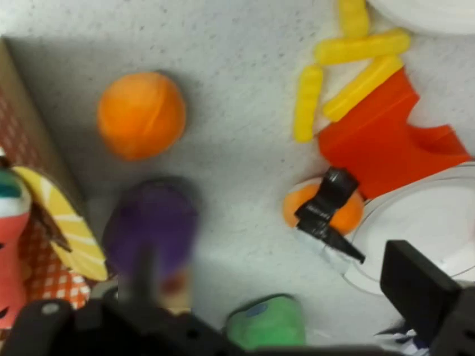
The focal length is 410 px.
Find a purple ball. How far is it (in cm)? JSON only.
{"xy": [154, 217], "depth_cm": 28.9}
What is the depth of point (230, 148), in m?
0.30
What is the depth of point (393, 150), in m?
0.27
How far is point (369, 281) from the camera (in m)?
0.39
